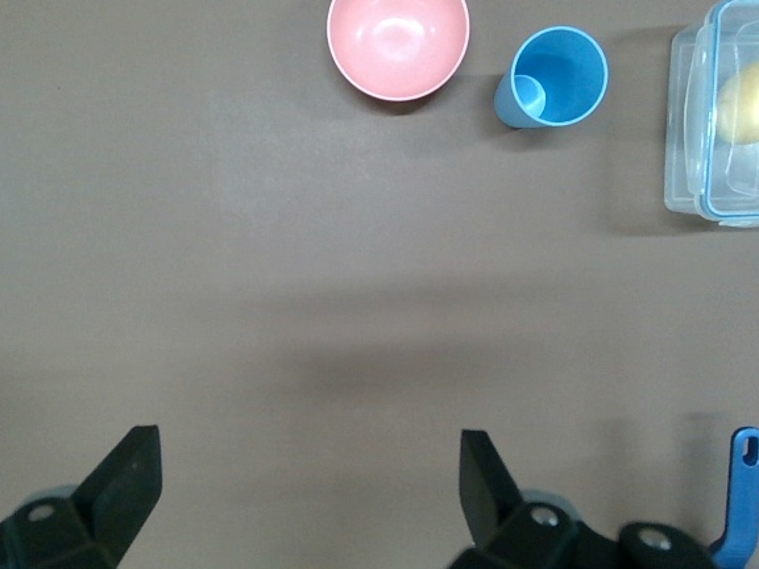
Tell me if the blue cup is wider than 40 mm. Answer yes or no. yes
how far is it the blue cup @ (x=554, y=82) to the pink bowl @ (x=399, y=28)
Roughly is fine. 165 mm
How far does the blue cup lie from the point of view of this shot? Roughly is fine. 508 mm
